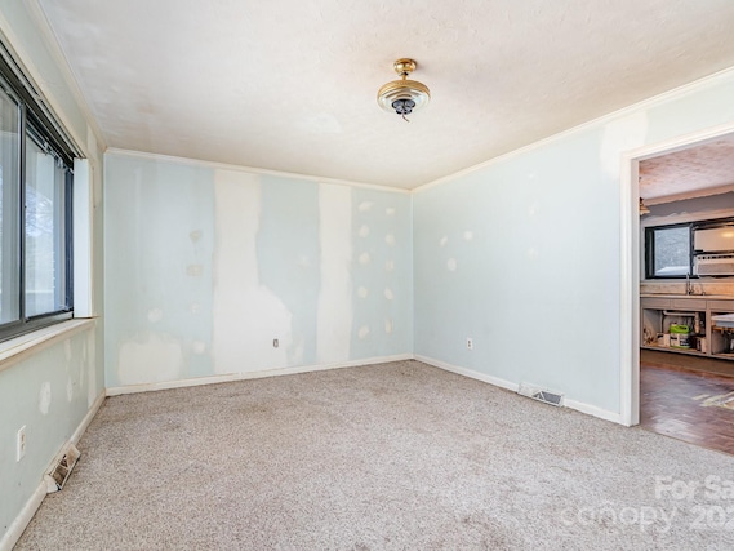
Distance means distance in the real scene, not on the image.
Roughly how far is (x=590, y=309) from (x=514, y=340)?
87 cm

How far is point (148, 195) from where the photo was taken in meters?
4.09

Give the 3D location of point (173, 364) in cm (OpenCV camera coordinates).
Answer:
(-197, 91, 417)

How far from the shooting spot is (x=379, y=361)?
5271mm

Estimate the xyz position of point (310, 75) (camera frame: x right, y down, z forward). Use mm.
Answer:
(-349, -1233, 2502)

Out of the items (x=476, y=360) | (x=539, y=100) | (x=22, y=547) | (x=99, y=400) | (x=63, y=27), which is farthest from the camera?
(x=476, y=360)

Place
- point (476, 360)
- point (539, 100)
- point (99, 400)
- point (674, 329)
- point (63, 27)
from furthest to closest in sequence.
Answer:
point (674, 329), point (476, 360), point (99, 400), point (539, 100), point (63, 27)

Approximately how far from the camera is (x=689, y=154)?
4052mm

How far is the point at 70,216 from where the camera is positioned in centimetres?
318

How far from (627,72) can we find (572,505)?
2.48 metres

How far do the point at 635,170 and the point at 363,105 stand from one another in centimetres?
208

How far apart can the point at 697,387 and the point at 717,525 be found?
9.59 feet

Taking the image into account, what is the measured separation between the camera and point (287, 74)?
98.0 inches

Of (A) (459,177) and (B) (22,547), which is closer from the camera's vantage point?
(B) (22,547)

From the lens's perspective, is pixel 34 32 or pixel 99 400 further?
pixel 99 400

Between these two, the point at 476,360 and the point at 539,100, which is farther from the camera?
the point at 476,360

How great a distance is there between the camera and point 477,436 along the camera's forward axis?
279 centimetres

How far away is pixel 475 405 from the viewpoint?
3.47 meters

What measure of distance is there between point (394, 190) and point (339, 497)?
4084 millimetres

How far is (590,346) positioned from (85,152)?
13.8 ft

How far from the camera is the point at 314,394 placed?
3.90 m

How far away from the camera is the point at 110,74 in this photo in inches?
99.2

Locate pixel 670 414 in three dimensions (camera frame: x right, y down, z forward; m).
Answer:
(2.45, 1.13, 3.22)
